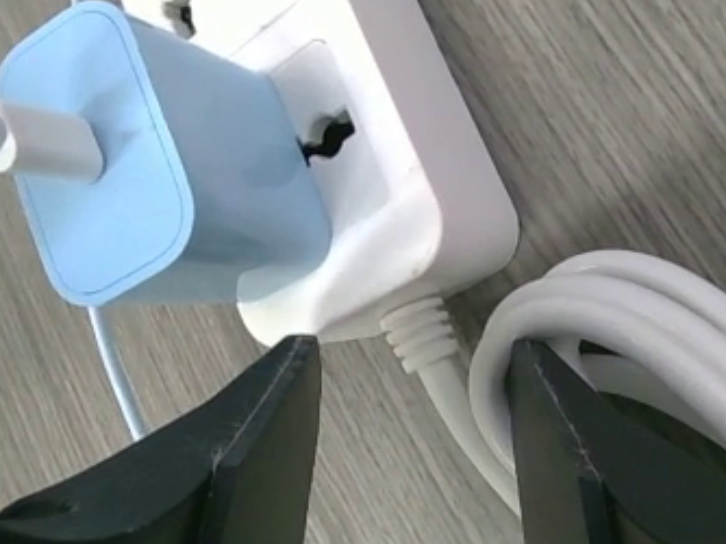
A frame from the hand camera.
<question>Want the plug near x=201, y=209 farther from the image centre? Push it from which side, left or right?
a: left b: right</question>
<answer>b</answer>
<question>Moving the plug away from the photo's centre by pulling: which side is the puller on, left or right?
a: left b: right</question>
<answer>a</answer>
